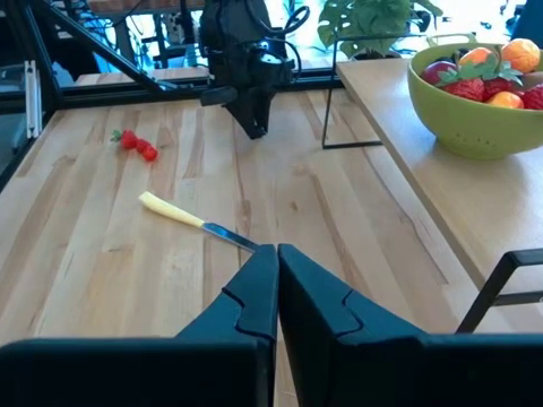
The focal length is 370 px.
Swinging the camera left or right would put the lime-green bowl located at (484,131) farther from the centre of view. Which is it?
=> Left
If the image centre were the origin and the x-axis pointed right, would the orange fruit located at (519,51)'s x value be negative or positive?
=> Positive
